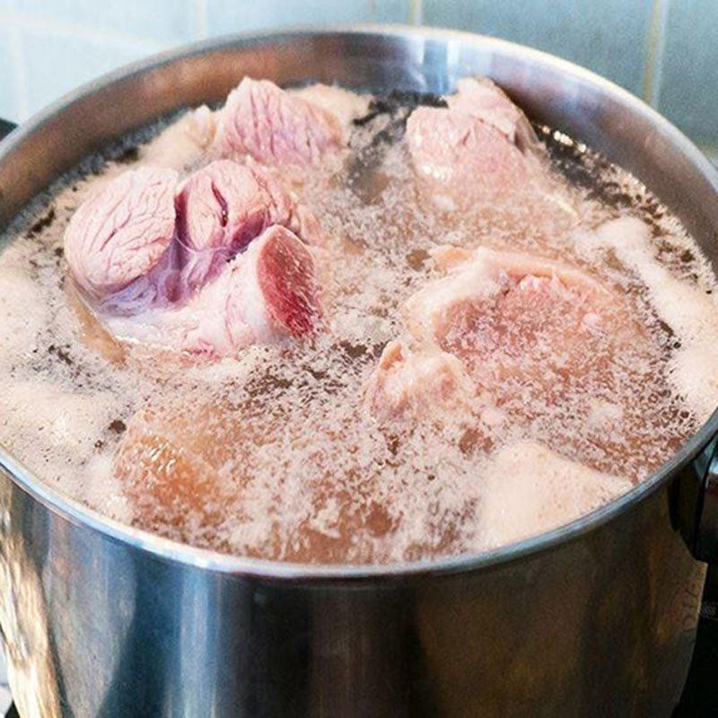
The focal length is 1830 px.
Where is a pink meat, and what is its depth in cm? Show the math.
Position in the image: (502, 335)
Endpoints: (378, 364), (626, 305)
Size in pixels = sqrt((626 - 378)^2 + (364 - 305)^2) = 255 px
Real size ≈ 8.5 cm
Distance from the camera = focal length * real size / size in pixels = 1830 * 8.5 / 255 = 61.0 cm
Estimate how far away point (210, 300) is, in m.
0.615
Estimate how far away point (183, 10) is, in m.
0.770
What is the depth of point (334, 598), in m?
0.503
